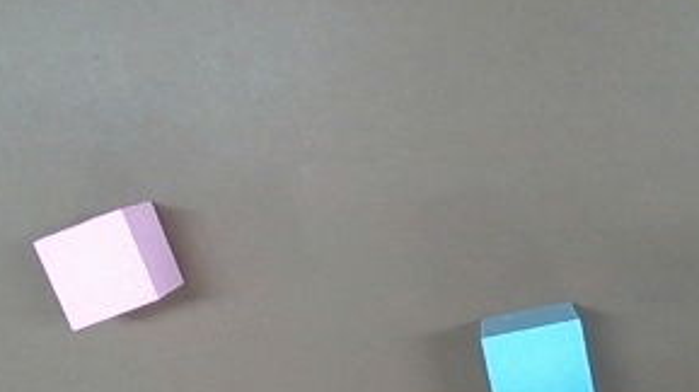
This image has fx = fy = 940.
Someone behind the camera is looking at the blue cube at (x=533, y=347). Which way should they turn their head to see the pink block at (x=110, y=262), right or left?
Left.
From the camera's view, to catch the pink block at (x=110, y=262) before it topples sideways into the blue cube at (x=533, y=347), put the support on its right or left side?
Right.
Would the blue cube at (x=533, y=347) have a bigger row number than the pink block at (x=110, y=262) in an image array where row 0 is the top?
Yes.
